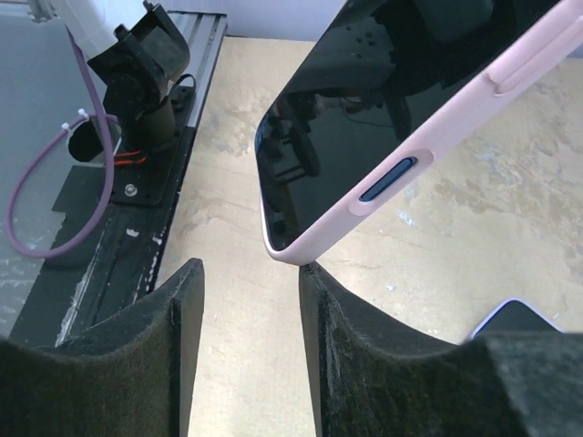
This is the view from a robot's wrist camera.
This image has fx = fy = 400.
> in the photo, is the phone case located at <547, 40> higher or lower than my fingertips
Higher
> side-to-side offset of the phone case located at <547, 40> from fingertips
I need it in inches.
Right 2.3 in
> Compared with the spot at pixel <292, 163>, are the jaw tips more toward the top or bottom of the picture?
Bottom
